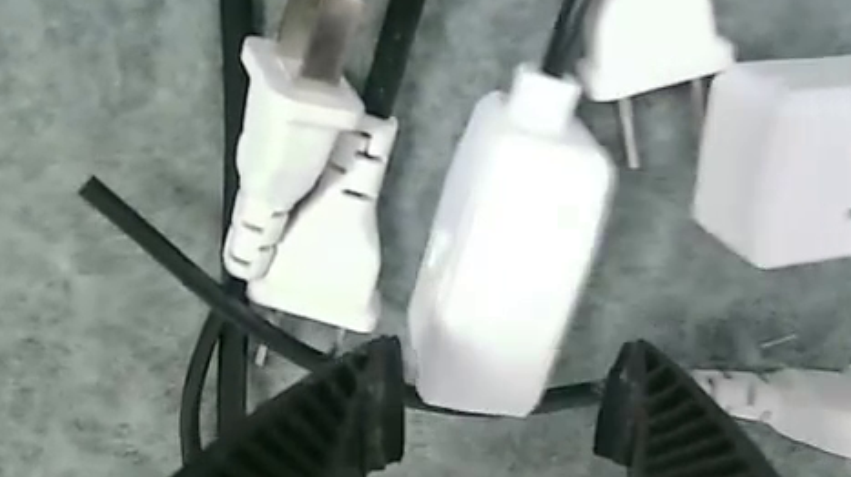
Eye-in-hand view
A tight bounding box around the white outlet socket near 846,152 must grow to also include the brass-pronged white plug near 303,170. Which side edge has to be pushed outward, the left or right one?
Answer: Left
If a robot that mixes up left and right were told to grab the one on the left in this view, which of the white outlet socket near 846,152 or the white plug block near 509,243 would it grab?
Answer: The white outlet socket
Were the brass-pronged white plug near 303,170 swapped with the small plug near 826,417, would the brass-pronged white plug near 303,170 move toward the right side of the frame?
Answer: Yes
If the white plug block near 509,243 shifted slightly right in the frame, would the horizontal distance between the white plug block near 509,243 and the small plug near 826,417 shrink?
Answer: Yes
